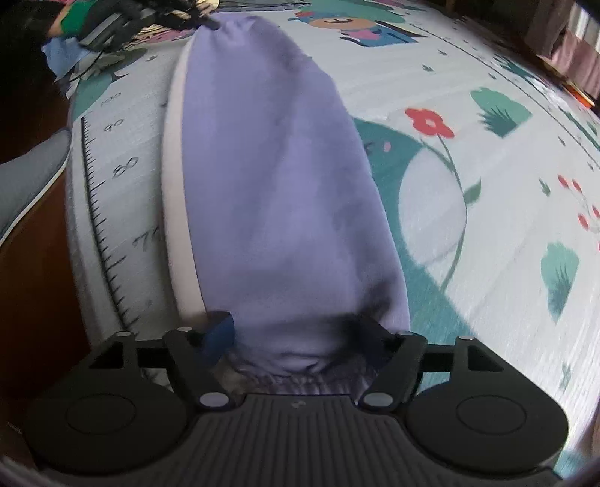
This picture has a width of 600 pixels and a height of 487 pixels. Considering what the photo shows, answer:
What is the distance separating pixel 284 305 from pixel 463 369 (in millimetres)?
104

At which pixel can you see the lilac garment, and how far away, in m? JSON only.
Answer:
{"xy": [270, 180], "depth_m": 0.182}

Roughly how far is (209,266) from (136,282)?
0.066 metres

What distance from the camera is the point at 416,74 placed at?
1.049ft

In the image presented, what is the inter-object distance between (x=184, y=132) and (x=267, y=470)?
23.7 centimetres

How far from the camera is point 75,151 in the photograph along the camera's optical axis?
246mm

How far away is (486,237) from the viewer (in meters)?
0.192

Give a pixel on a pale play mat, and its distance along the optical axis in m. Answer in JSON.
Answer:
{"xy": [506, 232], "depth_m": 0.195}

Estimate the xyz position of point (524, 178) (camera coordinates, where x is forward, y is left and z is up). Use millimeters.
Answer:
(229, -264, 86)

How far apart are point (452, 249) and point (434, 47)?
50.4 centimetres

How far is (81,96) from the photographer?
323 mm

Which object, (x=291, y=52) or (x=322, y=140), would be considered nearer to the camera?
(x=322, y=140)

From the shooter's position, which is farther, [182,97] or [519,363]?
[182,97]

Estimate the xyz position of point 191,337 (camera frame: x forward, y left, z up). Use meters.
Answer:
(0.090, 0.036, -0.030)

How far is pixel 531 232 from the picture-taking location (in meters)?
0.196

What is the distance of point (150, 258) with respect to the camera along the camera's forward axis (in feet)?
0.593

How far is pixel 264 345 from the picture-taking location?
0.467 ft

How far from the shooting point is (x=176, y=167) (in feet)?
0.622

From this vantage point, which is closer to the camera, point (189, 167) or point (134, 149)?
point (189, 167)
